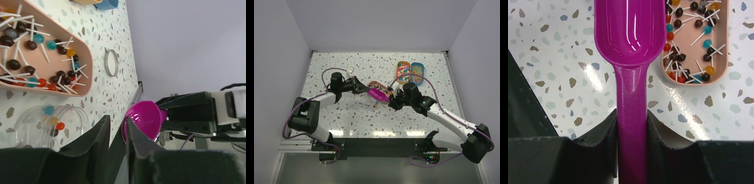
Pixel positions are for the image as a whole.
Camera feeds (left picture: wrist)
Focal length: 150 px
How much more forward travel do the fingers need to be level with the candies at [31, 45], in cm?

10.5 cm

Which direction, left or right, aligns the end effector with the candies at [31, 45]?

left

